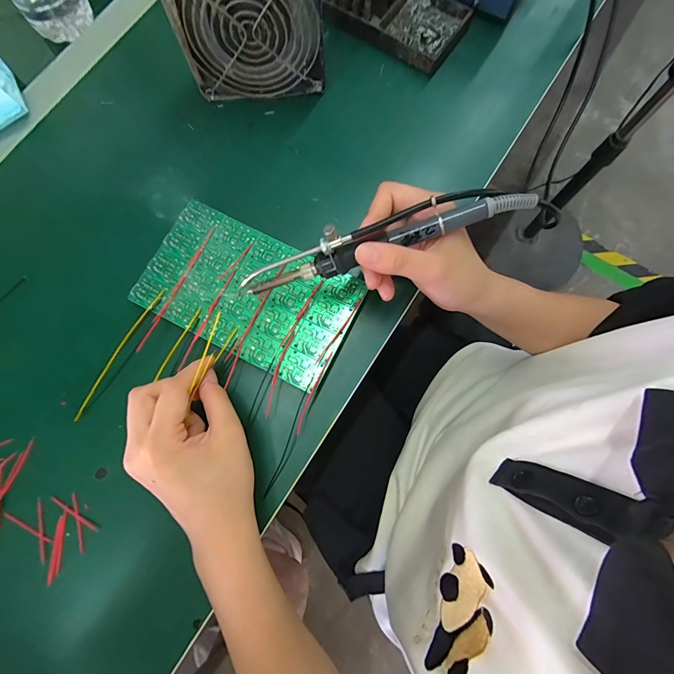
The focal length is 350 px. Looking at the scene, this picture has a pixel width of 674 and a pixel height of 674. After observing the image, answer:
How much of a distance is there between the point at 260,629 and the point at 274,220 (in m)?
0.31

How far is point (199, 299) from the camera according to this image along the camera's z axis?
0.29m

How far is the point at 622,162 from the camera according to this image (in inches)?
43.67

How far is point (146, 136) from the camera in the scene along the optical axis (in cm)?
33.1

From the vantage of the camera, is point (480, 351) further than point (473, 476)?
Yes

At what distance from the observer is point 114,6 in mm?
364

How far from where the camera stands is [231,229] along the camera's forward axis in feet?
0.98

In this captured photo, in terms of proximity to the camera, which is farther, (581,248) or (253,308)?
(581,248)

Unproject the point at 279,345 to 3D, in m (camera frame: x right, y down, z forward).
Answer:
(-0.046, 0.007, 0.278)

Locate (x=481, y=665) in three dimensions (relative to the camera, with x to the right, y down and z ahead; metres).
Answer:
(0.076, 0.173, 0.181)

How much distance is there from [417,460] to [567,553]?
18.4 cm

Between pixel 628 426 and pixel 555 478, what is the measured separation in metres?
0.05

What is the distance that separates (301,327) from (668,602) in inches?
9.44

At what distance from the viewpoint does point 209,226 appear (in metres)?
0.30

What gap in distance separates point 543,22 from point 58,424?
0.60 meters

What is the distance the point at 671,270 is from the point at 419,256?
4.387ft

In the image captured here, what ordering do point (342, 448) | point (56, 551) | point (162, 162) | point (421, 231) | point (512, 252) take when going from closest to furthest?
point (421, 231) → point (56, 551) → point (162, 162) → point (342, 448) → point (512, 252)

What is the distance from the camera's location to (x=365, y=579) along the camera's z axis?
0.36 metres

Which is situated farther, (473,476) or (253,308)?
(253,308)

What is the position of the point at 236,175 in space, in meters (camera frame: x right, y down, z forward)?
(-0.094, -0.150, 0.320)

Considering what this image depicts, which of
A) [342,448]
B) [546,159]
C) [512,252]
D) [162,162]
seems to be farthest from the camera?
[546,159]

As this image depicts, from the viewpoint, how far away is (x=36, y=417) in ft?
0.92

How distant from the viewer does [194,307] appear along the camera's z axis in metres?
0.28
